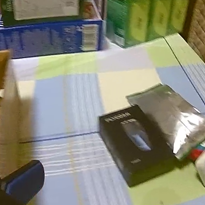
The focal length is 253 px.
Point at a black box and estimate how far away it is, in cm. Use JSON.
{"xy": [134, 144], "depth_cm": 38.9}
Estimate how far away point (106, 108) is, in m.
0.504
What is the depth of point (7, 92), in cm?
34.8
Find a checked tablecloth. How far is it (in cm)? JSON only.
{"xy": [79, 97], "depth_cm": 51.8}
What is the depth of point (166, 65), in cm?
64.1
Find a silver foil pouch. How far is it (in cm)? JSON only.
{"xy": [168, 116], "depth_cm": 43.3}
